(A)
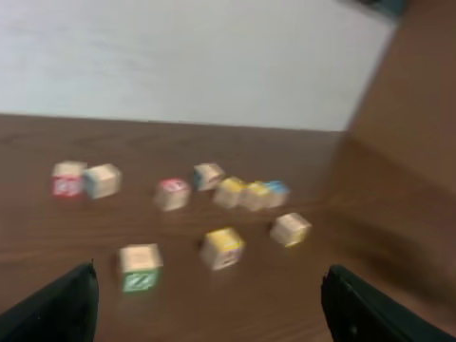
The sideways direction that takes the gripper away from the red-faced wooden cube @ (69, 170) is right.
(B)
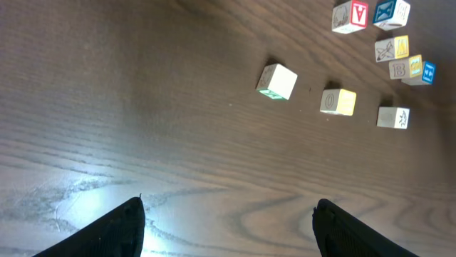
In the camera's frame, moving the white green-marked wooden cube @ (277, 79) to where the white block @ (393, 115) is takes 191 millimetres to the right, 33 millimetres down and 89 millimetres forward.
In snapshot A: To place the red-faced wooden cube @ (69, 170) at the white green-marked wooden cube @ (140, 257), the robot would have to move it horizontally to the right in the image.
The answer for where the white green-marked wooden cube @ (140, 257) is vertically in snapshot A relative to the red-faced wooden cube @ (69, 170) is down.
